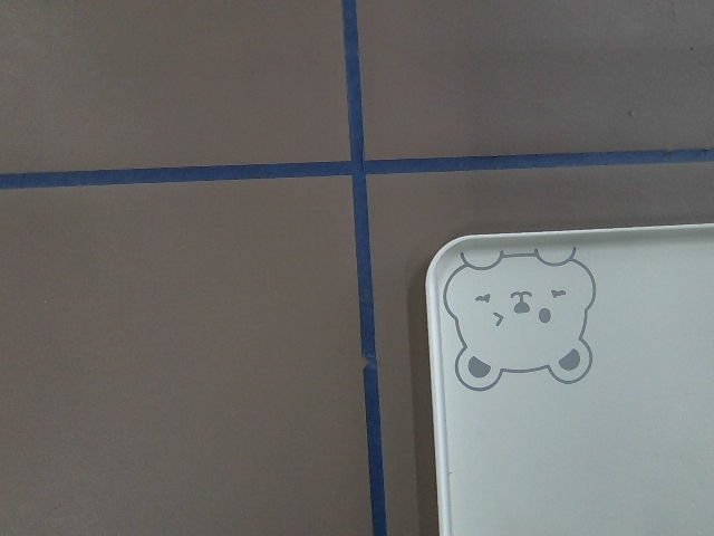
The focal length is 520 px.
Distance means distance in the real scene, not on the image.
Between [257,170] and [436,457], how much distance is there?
0.233 meters

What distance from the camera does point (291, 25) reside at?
35.9 centimetres

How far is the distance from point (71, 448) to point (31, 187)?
175 millimetres

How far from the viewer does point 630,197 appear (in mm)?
383

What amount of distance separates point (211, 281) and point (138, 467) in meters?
0.133

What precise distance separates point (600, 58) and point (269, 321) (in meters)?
0.308

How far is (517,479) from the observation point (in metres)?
0.369

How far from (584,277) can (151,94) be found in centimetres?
32.9

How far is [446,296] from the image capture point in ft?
1.203

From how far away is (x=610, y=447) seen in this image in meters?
0.378

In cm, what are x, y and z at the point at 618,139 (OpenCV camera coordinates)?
(19.3, -9.7, 38.3)

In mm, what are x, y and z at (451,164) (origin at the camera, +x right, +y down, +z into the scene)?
(67, -76, 370)

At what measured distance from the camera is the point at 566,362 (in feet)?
1.232

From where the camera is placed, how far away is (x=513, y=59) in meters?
0.375

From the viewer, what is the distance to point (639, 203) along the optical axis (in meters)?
0.384

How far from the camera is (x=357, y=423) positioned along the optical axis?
361 millimetres

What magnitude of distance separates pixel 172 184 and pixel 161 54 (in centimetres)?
8.9

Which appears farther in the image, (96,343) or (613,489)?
(613,489)

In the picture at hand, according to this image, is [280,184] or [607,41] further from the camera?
[607,41]

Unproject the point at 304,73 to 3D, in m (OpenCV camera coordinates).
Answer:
(-0.037, -0.137, 0.360)
